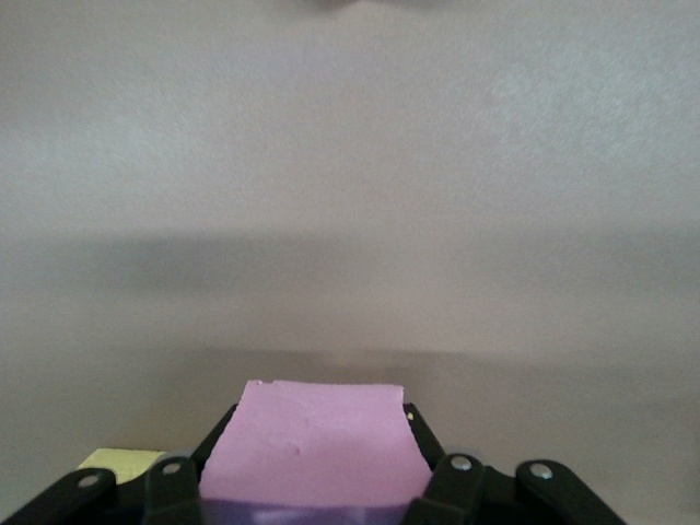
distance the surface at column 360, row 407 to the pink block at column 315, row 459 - 31mm.
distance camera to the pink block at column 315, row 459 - 123mm.
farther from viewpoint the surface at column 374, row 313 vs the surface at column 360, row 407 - The surface at column 374, row 313.
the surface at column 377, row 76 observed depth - 196mm.
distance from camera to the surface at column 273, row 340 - 226mm.
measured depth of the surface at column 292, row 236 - 214mm.
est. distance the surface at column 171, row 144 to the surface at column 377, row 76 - 107mm.
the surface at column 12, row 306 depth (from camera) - 236mm.
